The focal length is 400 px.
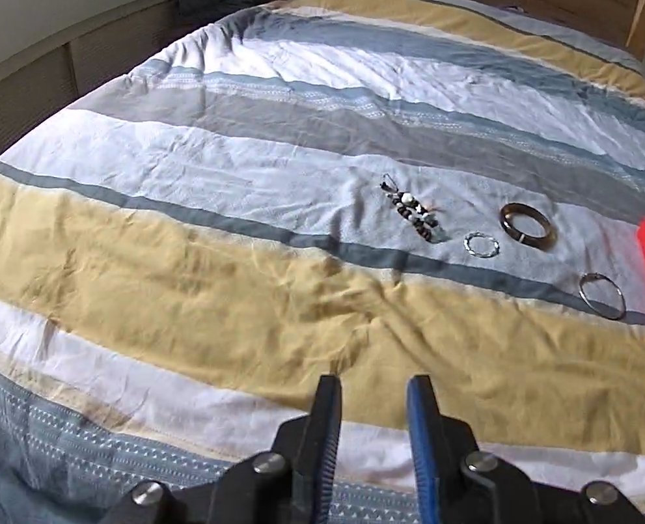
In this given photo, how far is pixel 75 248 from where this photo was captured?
15.70 inches

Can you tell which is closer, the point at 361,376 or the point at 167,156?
the point at 361,376

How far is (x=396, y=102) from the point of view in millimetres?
709

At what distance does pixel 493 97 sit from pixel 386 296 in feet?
2.19

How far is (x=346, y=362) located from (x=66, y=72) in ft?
5.11

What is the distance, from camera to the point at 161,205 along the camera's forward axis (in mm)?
451

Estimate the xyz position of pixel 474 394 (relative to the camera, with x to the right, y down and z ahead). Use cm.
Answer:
(12.3, 10.9, 29.9)

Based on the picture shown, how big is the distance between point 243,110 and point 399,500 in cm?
62.2

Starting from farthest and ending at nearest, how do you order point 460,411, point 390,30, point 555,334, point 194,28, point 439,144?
point 194,28 > point 390,30 > point 439,144 > point 555,334 > point 460,411

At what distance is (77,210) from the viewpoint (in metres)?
0.44

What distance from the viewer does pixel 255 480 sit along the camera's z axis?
73 millimetres

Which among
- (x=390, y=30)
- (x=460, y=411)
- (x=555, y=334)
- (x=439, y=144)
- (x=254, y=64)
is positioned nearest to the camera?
(x=460, y=411)

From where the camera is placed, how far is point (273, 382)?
0.31 metres

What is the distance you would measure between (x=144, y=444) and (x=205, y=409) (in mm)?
58

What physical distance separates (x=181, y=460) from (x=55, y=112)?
151.8 cm

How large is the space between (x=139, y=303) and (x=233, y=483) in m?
0.33

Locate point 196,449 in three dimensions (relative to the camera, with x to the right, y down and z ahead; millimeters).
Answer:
(-98, 137, 266)

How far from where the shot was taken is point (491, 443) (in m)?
0.27

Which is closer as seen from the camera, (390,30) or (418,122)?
(418,122)

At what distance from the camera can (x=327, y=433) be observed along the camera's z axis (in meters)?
0.09

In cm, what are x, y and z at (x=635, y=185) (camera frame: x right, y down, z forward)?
(58.6, -15.6, 57.9)

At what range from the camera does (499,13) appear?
1.27 meters

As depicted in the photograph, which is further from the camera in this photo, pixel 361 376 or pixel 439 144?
pixel 439 144
